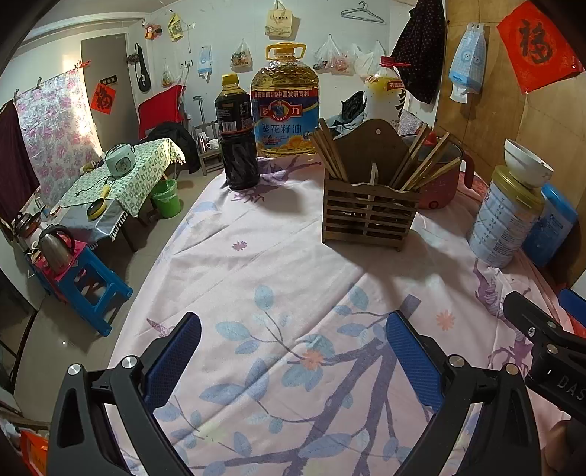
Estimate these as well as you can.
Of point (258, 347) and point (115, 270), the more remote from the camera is point (115, 270).
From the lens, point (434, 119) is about 99.0 centimetres away.
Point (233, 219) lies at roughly 43.5 centimetres from the camera.
